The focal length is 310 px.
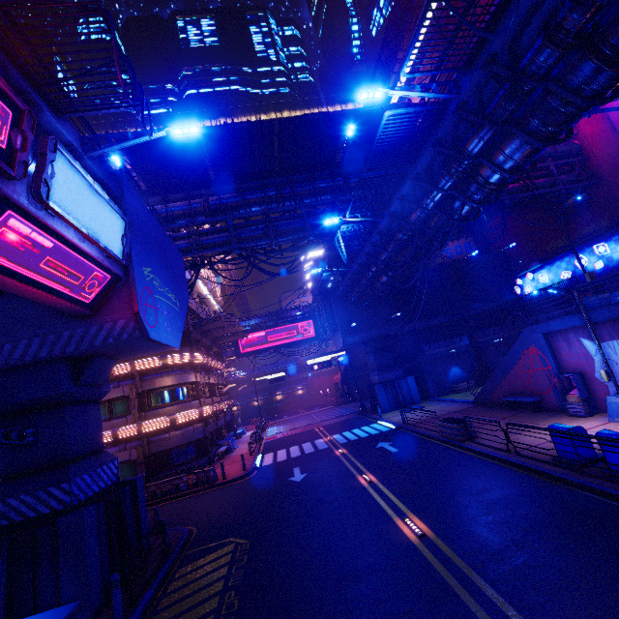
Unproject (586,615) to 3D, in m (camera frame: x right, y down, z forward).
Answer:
(4.71, 5.21, 5.27)

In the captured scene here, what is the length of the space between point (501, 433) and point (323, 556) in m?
11.0

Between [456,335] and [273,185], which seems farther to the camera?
[456,335]

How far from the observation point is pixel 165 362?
24797 millimetres

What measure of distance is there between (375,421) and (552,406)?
553 inches

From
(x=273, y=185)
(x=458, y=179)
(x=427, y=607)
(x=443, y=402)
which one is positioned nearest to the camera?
(x=427, y=607)

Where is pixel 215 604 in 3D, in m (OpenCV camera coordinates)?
(-2.44, 7.63, 7.99)

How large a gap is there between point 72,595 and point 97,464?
360 cm

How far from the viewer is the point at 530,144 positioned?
10484 mm

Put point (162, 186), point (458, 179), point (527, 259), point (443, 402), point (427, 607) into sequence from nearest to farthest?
point (427, 607) → point (458, 179) → point (162, 186) → point (443, 402) → point (527, 259)

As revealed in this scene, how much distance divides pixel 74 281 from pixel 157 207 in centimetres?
1386

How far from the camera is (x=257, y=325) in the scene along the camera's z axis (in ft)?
164

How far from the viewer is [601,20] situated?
7.68 meters

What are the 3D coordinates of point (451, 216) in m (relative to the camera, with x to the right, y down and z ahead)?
(6.83, -4.50, 14.91)

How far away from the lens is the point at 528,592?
6012mm

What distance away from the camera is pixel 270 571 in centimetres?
888

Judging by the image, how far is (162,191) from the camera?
2020 centimetres

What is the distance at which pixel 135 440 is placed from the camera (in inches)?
932

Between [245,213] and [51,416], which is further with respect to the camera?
[245,213]

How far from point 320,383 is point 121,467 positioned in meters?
51.6

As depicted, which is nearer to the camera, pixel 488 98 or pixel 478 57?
pixel 478 57

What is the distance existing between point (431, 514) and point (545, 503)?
316 centimetres

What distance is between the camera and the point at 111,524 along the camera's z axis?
1015 cm
